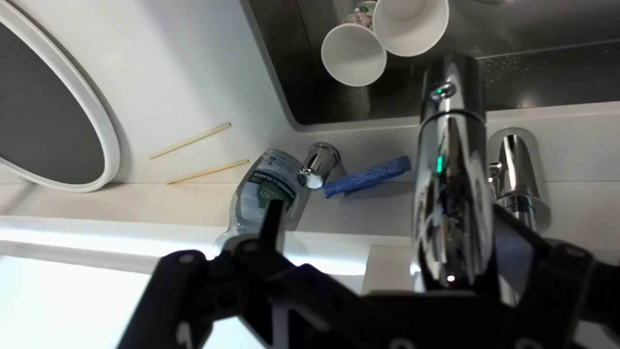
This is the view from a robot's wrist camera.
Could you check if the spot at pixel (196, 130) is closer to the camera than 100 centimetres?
Yes

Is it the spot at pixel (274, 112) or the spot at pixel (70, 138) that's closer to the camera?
The spot at pixel (274, 112)

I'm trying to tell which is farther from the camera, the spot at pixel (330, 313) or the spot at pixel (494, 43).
The spot at pixel (494, 43)

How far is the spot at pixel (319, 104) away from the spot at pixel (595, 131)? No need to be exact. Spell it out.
Thirty-five centimetres

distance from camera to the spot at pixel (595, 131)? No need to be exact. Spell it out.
Thirty-nine centimetres

